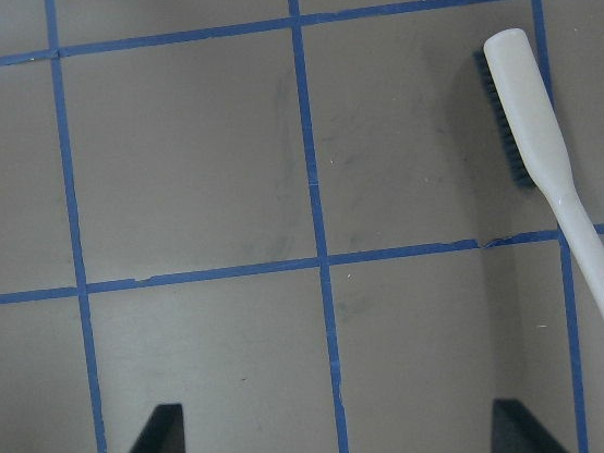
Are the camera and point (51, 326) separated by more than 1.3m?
nope

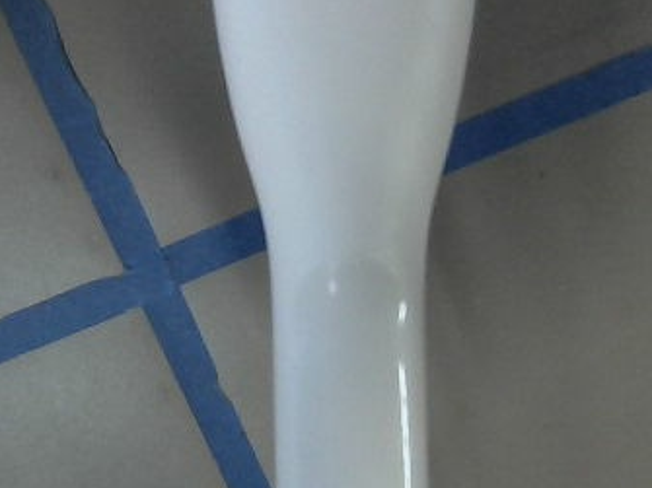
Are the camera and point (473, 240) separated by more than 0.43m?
nope

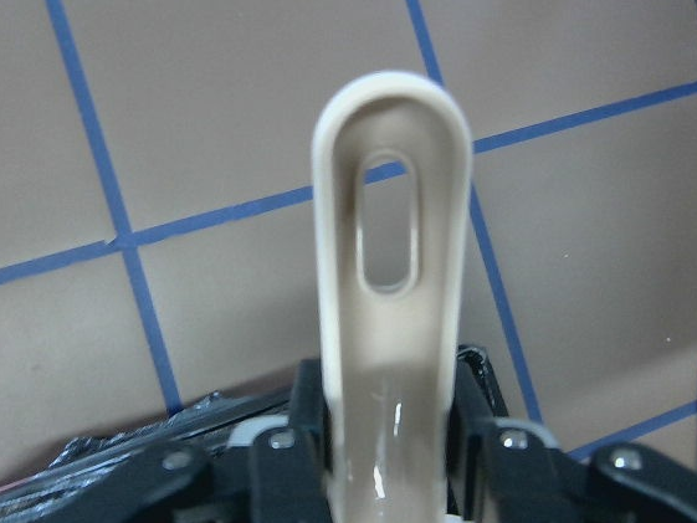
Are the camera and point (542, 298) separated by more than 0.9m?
nope

